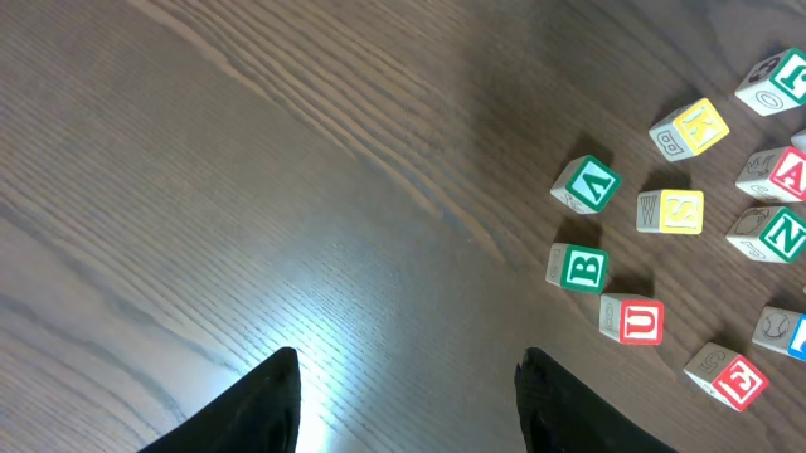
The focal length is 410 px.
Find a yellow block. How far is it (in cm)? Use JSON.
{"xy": [700, 125], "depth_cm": 28.1}
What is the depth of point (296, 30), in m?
0.313
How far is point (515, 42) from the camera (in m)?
0.312
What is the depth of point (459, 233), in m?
0.312
